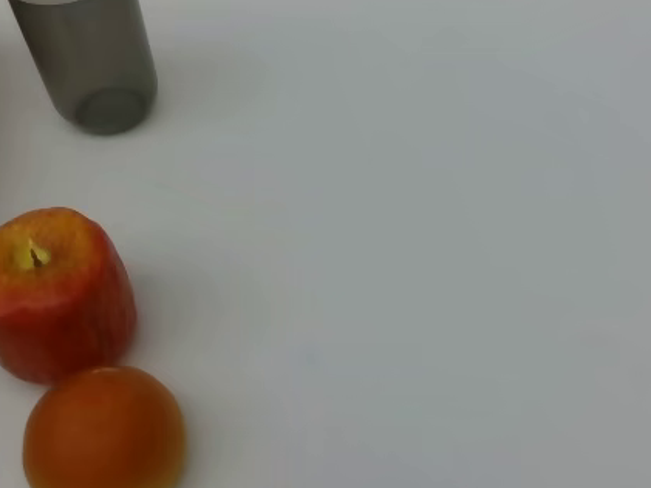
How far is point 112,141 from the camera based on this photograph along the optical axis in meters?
0.55

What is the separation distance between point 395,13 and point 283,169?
0.16 meters

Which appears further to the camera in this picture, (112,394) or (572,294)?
(572,294)

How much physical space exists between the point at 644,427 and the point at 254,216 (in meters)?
0.22

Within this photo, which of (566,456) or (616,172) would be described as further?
(616,172)

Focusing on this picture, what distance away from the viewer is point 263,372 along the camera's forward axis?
0.43 m

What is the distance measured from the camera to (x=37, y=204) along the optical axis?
51.9 cm

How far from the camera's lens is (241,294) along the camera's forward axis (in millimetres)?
465

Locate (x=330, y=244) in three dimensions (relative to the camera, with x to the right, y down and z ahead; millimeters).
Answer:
(2, 0, 482)

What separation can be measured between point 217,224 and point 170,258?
0.104 feet

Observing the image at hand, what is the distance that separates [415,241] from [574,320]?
0.294 feet

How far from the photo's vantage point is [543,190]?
497mm

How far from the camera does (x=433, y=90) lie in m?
0.56

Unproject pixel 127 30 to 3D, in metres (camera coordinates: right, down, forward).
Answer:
(-0.108, -0.117, 0.512)

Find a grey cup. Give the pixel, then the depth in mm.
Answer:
(79, 31), 492 mm

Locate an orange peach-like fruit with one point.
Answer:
(104, 445)

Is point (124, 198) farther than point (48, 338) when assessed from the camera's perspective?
Yes

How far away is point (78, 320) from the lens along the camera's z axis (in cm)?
40.3

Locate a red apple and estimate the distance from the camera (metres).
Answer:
(50, 294), 0.395 metres

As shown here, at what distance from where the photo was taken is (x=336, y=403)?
0.42 meters
